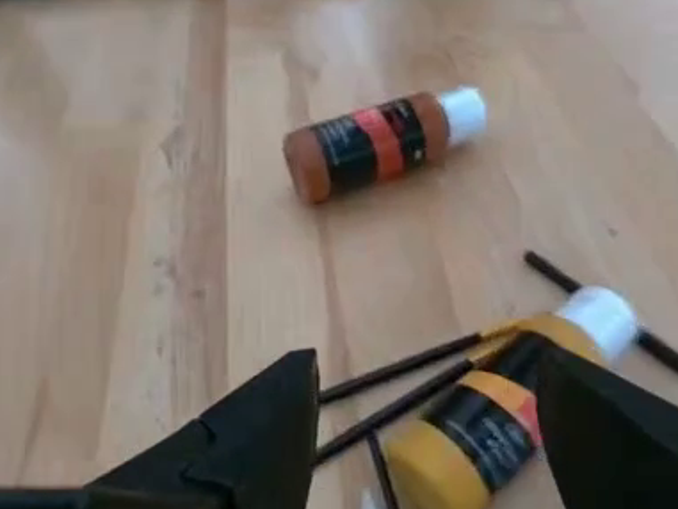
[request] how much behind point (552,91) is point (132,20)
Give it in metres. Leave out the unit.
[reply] 0.079
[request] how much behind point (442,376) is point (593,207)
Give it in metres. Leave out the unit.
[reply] 0.055
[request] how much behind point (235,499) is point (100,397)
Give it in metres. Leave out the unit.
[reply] 0.158
